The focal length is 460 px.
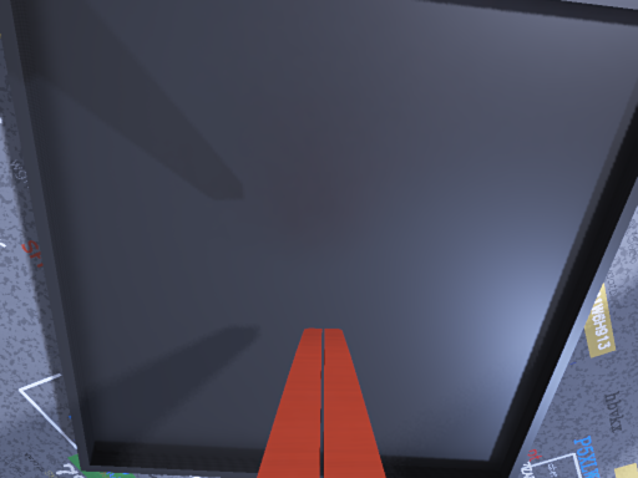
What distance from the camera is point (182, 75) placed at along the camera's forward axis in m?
0.17

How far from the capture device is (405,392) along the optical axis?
24.4 centimetres

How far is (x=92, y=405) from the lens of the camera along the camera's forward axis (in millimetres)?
243

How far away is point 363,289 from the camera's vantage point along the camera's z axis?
8.47 inches

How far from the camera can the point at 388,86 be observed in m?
0.17

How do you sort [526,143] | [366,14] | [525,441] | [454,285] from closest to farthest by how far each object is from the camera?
[366,14], [526,143], [454,285], [525,441]

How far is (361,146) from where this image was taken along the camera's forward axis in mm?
185

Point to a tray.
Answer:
[322,214]

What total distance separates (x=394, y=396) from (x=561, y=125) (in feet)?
0.50

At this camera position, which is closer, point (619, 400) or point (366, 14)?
point (366, 14)

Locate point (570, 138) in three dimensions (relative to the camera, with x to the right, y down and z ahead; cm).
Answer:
(10.1, -4.0, 18.6)

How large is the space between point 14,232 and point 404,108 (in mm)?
173

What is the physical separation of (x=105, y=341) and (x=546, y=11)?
234 mm

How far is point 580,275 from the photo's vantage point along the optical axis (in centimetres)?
21.4

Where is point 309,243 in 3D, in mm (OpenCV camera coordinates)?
(-4, 2, 204)

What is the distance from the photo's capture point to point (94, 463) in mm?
251

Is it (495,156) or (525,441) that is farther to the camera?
(525,441)

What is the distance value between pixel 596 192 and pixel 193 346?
0.20 metres
